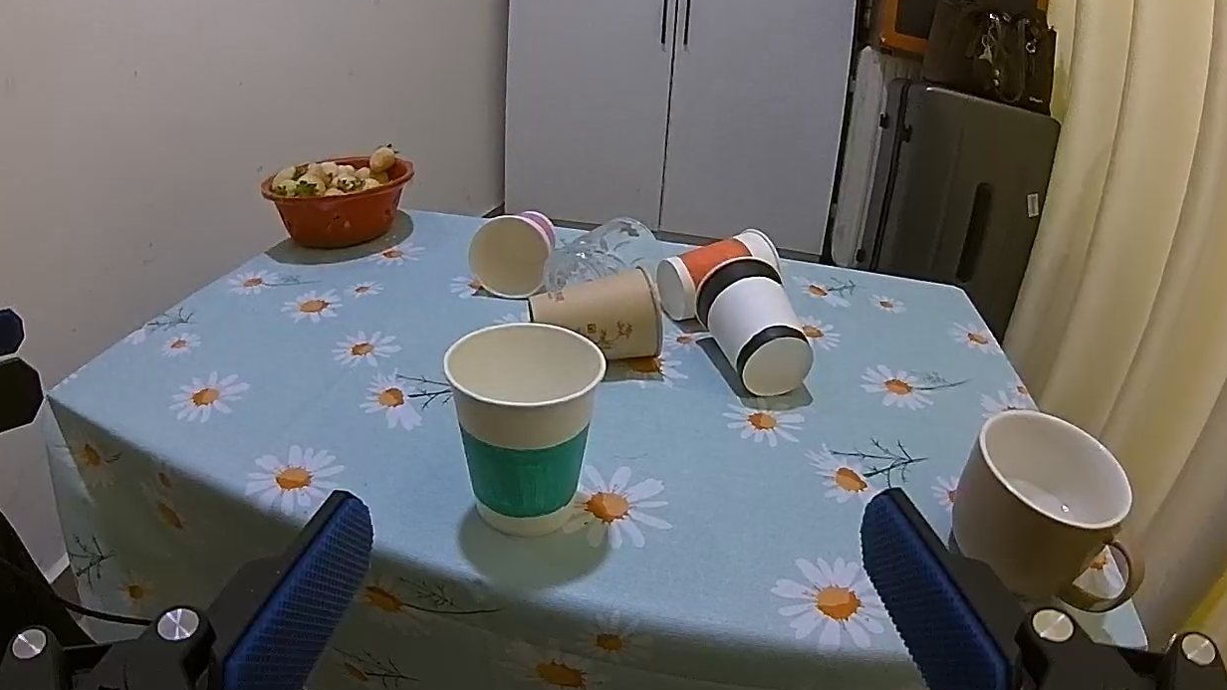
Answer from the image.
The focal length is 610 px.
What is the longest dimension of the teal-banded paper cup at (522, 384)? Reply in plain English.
The physical length of the teal-banded paper cup at (522, 384) comes to roughly 106 mm.
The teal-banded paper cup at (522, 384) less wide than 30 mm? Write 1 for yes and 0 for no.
0
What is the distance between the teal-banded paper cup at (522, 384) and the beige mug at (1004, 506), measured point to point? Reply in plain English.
The beige mug at (1004, 506) lies at a distance from the teal-banded paper cup at (522, 384) of about 253 mm.
